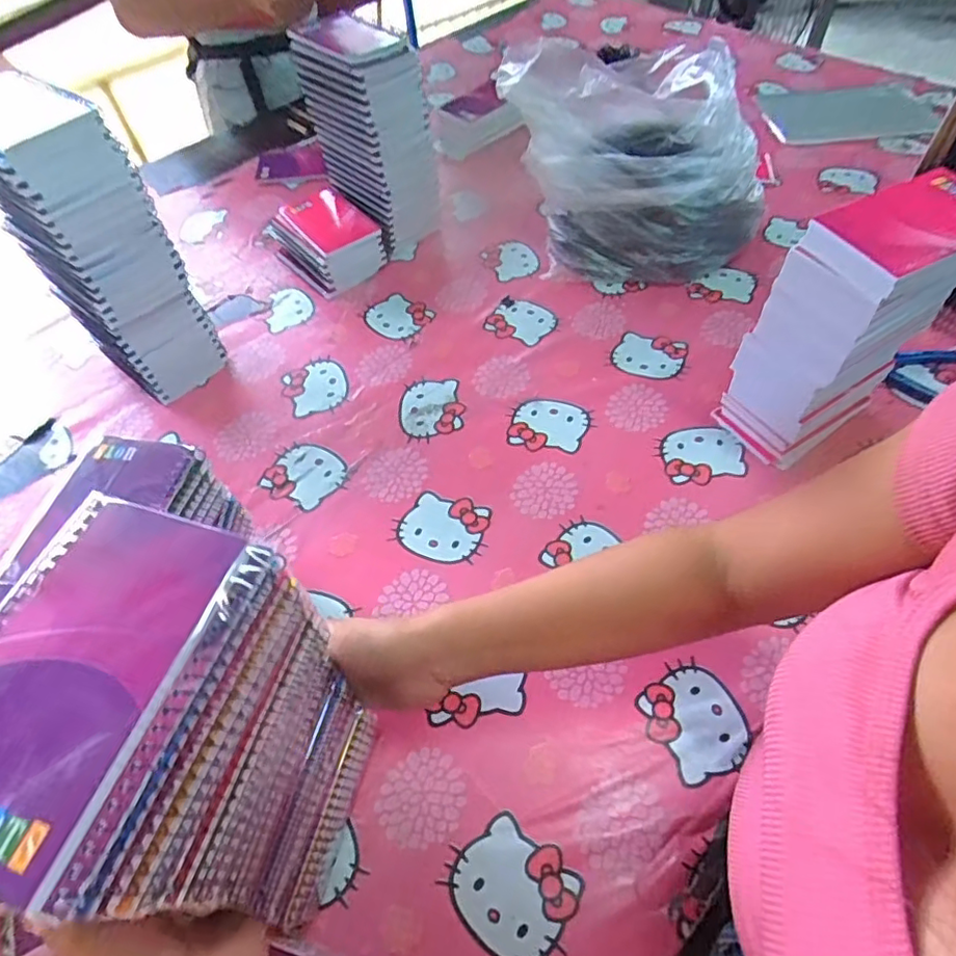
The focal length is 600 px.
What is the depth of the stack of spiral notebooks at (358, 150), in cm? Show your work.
Endpoints: (342, 13), (408, 259)
Real size ≈ 32.5 cm
Size in the image = √((408 - 342)² + (259 - 13)²) = 255 px
Distance = focal length · real size / size in the image = 600 · 32.5 / 255 = 76.5 cm
